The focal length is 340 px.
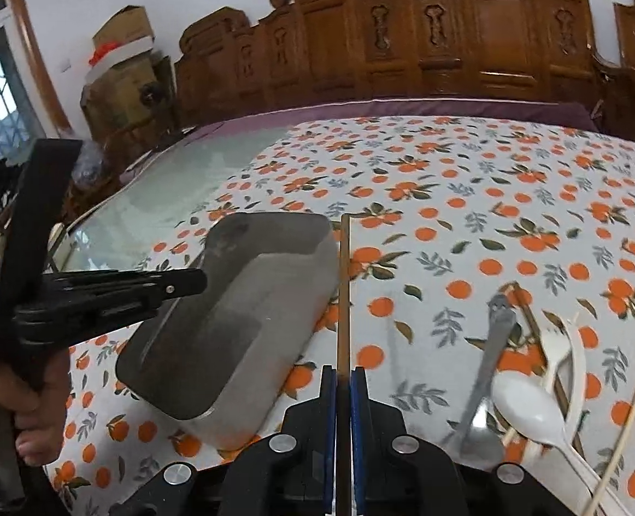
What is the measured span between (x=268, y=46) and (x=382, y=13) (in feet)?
1.882

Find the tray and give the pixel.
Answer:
[236, 397]

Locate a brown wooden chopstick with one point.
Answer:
[344,276]

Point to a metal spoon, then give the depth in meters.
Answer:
(484, 386), 0.191 meters

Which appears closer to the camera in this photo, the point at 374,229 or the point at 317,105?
the point at 374,229

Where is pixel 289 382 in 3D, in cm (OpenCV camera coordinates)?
(-2.2, 9.2, 24.0)

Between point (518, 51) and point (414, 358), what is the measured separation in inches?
47.61

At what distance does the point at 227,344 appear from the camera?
11.20 inches

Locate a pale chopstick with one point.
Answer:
(631, 417)

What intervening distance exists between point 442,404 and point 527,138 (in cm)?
47.9

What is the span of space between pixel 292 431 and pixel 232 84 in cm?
183.5

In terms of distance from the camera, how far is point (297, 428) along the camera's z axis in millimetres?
82

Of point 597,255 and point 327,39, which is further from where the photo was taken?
point 327,39

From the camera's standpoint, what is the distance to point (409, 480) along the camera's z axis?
6.4 cm

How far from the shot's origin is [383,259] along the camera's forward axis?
0.315m

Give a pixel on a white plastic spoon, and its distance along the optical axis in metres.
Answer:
(531, 408), 0.154 metres

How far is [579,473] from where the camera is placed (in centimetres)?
12.1

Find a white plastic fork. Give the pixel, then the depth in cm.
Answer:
(553, 347), 17.5 cm

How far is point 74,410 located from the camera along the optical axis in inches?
10.60

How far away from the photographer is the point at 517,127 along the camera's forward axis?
0.495m

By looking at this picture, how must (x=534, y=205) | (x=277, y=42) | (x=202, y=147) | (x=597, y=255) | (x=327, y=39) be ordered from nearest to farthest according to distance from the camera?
(x=597, y=255), (x=534, y=205), (x=202, y=147), (x=327, y=39), (x=277, y=42)

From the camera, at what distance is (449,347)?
0.735 ft

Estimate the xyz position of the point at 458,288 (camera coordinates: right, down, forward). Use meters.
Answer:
(0.118, 0.024, 0.263)
